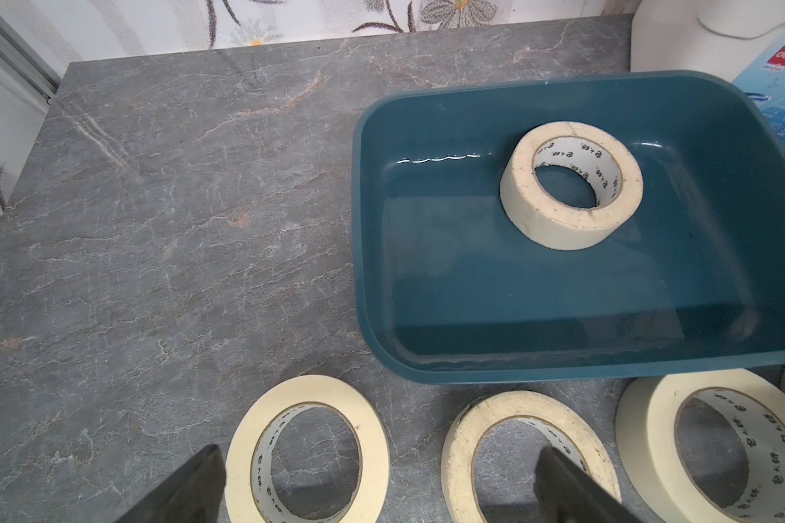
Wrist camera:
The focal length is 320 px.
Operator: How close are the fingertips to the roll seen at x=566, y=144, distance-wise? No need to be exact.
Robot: roughly 13 in
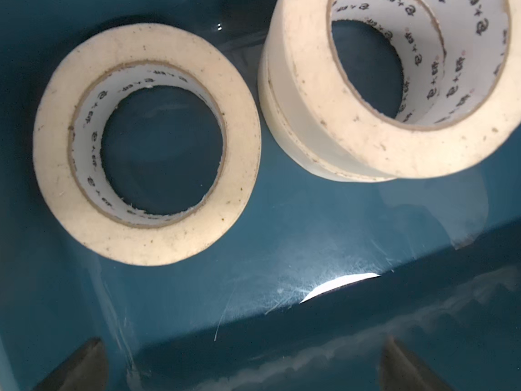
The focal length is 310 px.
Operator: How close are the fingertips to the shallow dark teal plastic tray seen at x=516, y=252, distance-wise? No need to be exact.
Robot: roughly 9 in
